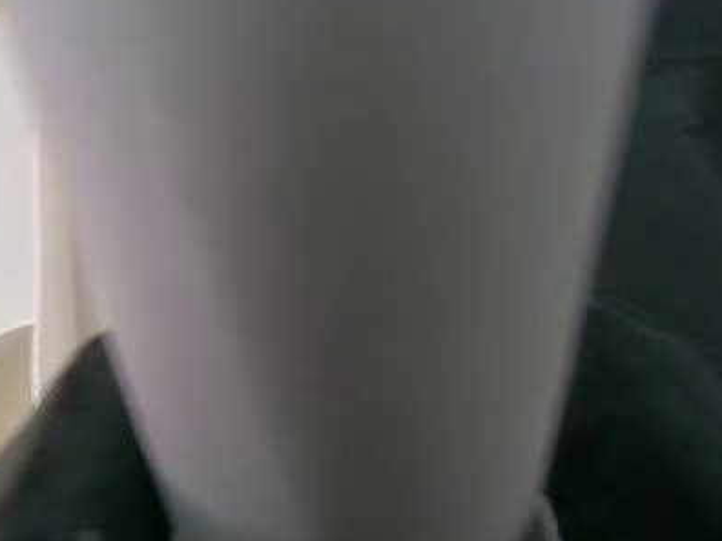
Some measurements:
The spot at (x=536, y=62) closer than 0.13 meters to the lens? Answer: Yes.
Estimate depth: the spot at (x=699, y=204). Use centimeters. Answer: 28.8 centimeters, roughly.
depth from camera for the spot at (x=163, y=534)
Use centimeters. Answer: It's 6.2 centimeters away.
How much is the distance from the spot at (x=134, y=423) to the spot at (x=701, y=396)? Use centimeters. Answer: Roughly 4.8 centimeters.
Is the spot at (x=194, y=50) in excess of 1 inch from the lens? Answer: Yes.
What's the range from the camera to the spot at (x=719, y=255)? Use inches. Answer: 10.5 inches.
